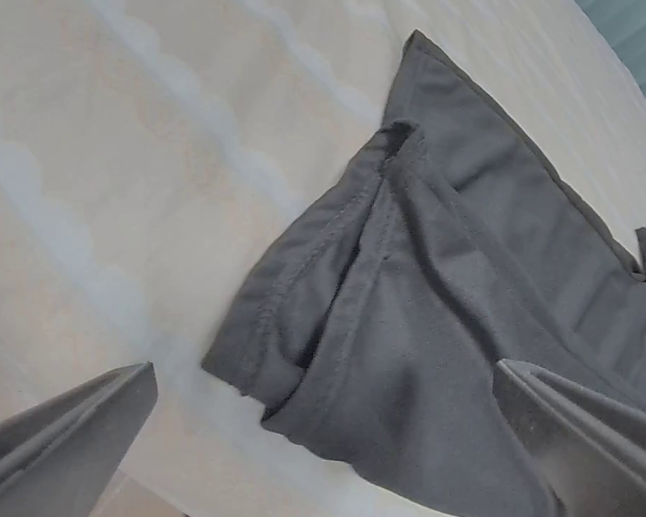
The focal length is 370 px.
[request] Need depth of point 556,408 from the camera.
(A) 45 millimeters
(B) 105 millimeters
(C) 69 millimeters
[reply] (C)
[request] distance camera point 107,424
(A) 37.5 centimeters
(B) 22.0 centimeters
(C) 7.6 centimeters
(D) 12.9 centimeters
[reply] (C)
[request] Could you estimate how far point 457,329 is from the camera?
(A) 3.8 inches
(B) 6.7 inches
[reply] (B)
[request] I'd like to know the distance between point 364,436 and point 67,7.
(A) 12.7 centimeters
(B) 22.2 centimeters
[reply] (B)
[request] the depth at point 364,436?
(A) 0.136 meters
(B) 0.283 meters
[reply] (A)
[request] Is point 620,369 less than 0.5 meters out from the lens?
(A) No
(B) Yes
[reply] (B)
